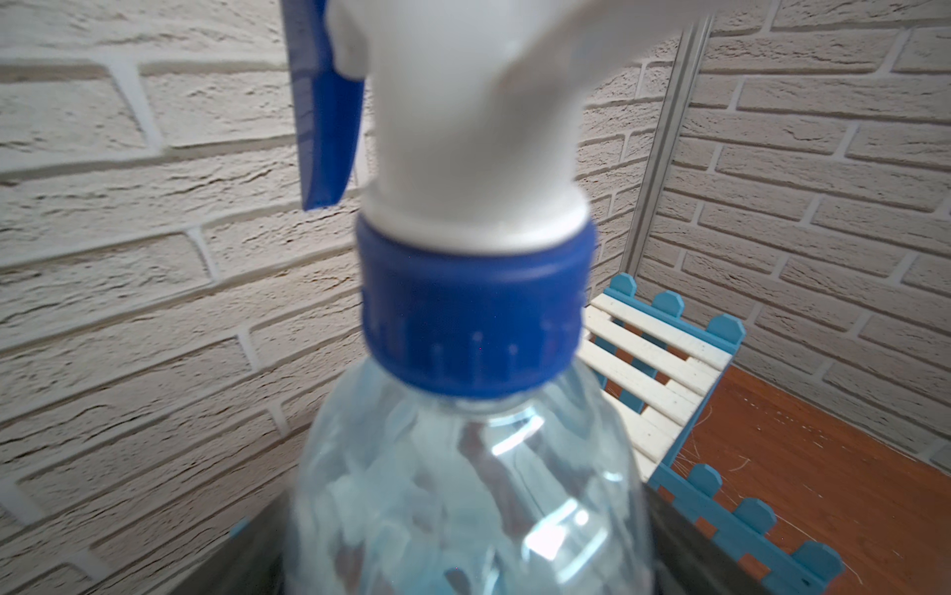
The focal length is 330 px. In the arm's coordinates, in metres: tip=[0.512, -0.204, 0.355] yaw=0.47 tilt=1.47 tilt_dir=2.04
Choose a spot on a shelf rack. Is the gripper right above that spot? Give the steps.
Shelf rack: pixel (654, 361)
Spot straight below the gripper: (468, 496)
Error right in the picture: about 0.118 m
Error up in the picture: about 0.109 m
Picture right, in the arm's axes = (cos(yaw), sin(yaw)) = (cos(0.47), sin(0.47)) = (0.892, 0.453)
Picture up, in the arm's axes = (-sin(yaw), cos(yaw)) = (-0.453, 0.892)
Move = error right * picture right + error up * picture up = 0.118 * (0.892, 0.453) + 0.109 * (-0.453, 0.892) = (0.056, 0.151) m
Goal = tip + move = (0.512, -0.204) + (0.056, 0.151) = (0.568, -0.053) m
Length of the move = sqrt(0.056^2 + 0.151^2) = 0.161 m
Lined up (within 0.02 m)? 0.161 >= 0.02, so no
